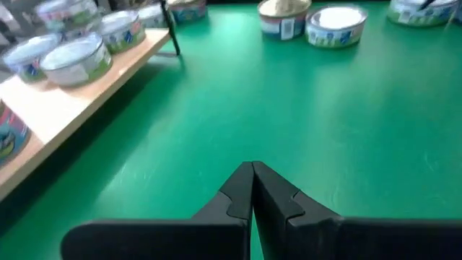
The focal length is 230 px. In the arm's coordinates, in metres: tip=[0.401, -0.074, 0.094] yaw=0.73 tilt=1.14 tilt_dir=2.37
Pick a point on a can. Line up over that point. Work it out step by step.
Can: pixel (77, 62)
Spot straight below the gripper: (266, 247)
Error right in the image: about -0.208 m
Error up in the image: about 0.200 m
Image right, in the arm's axes = (cos(yaw), sin(yaw)) = (cos(0.73), sin(0.73)) = (0.745, 0.667)
Image up, in the arm's axes = (-sin(yaw), cos(yaw)) = (-0.667, 0.745)
Move = error right * image right + error up * image up = -0.208 * (0.745, 0.667) + 0.200 * (-0.667, 0.745) = (-0.288, 0.010) m
Target = tip + move = (0.401, -0.074) + (-0.288, 0.010) = (0.113, -0.064) m
Distance to move = sqrt((-0.288)^2 + 0.010^2) = 0.288 m
Lined up already (within 0.02 m)? 0.288 >= 0.02, so no
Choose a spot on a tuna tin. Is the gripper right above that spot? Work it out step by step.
Tuna tin: pixel (336, 22)
Spot straight below the gripper: (266, 247)
Error right in the image: about 0.134 m
Error up in the image: about 0.289 m
Image right, in the arm's axes = (cos(yaw), sin(yaw)) = (cos(0.73), sin(0.73)) = (0.745, 0.667)
Image up, in the arm's axes = (-sin(yaw), cos(yaw)) = (-0.667, 0.745)
Move = error right * image right + error up * image up = 0.134 * (0.745, 0.667) + 0.289 * (-0.667, 0.745) = (-0.093, 0.305) m
Target = tip + move = (0.401, -0.074) + (-0.093, 0.305) = (0.308, 0.231) m
Distance to move = sqrt((-0.093)^2 + 0.305^2) = 0.319 m
Lined up (within 0.02 m)? 0.319 >= 0.02, so no
